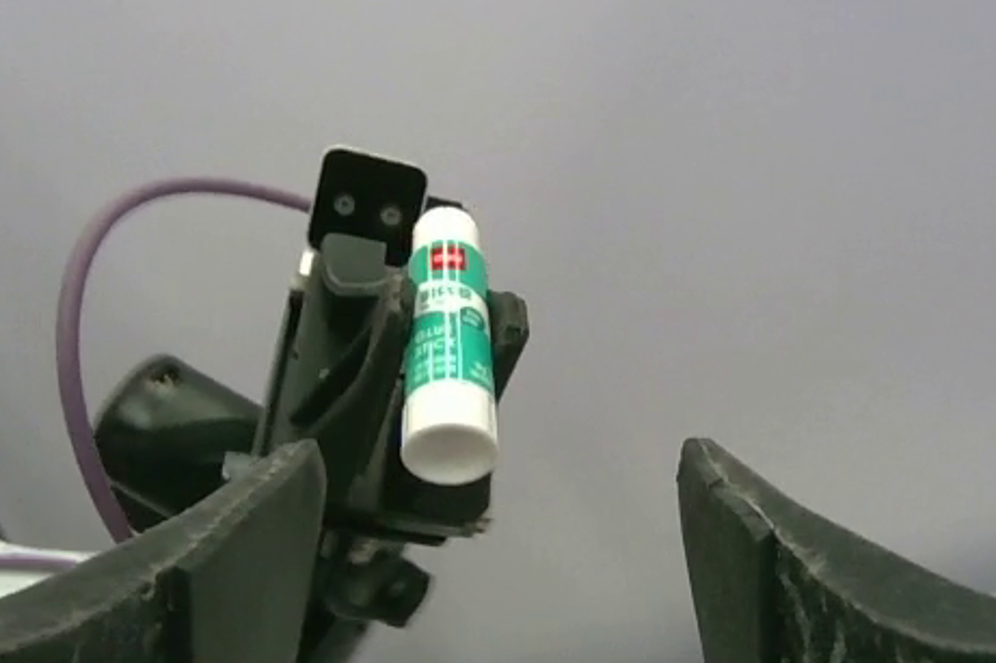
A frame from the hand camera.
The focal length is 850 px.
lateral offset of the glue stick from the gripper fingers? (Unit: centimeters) left by 1 centimeter
